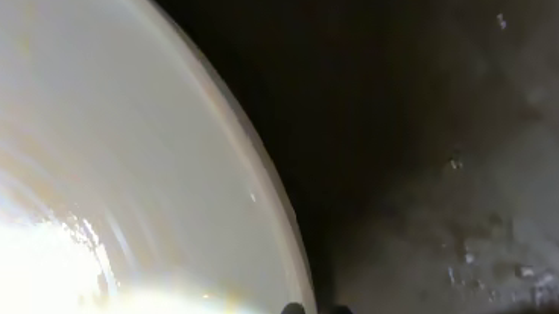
Question: camera to the cream-white plate seen at (64,197) distance pls
Give it in cm.
Answer: 12.5cm

Question: Could you work out the distance between the point at (410,2) and the cream-white plate seen at (64,197) (cm)?
Answer: 9.4cm

Question: How far is it from the point at (351,59) over to the point at (149,281) (cm)?
Answer: 7.3cm

